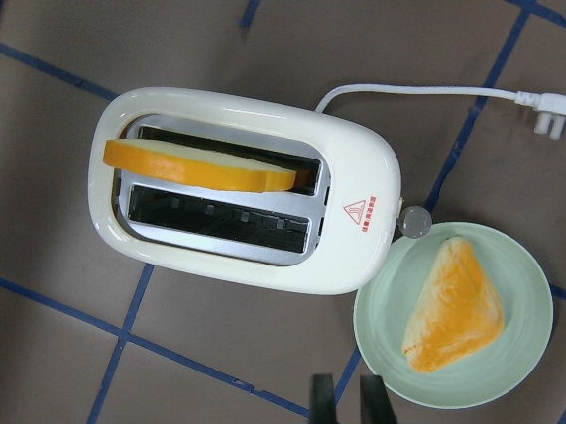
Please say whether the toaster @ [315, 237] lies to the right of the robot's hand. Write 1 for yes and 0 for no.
0
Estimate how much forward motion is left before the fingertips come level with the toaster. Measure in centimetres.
16.8
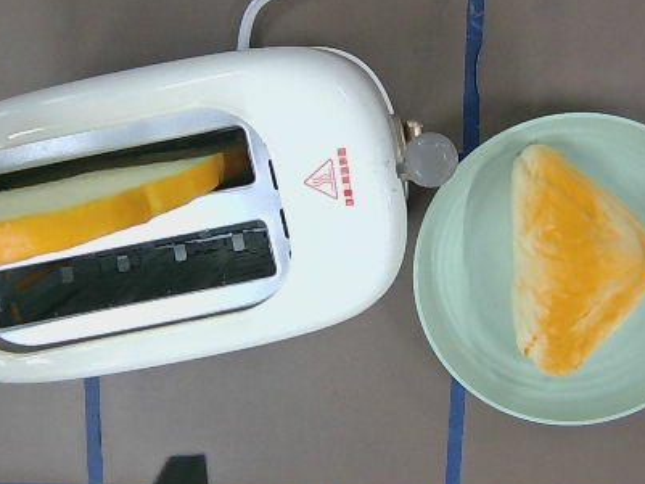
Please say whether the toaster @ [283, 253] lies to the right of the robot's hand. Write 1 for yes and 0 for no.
0
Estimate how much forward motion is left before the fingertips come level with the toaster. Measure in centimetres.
16.7
